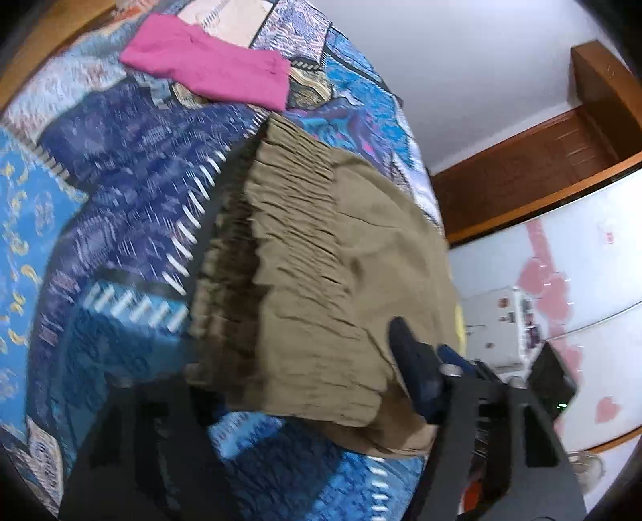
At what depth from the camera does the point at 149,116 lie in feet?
0.534

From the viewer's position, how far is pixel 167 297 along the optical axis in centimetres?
10.2

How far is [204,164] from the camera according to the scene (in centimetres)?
13.9

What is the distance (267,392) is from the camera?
0.079m

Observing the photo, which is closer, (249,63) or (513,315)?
(249,63)

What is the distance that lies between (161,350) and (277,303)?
0.061m

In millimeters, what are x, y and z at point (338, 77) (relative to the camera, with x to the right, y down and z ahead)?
(36, -398, 436)

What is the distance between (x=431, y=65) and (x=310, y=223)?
1779mm

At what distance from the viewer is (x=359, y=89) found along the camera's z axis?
0.460 meters

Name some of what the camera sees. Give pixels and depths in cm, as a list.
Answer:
- elastic waistband (280, 209): 11.2 cm

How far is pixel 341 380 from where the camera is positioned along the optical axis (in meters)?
0.100

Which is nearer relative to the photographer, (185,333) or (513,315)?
(185,333)

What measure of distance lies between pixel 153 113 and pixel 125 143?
5.4 cm

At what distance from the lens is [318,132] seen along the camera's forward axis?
222mm

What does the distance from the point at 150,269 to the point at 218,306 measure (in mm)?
41

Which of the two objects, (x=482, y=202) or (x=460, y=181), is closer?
(x=482, y=202)

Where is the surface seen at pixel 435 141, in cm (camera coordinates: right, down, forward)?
(103.6, -106.3, 189.4)

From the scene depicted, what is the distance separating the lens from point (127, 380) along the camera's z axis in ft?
0.238
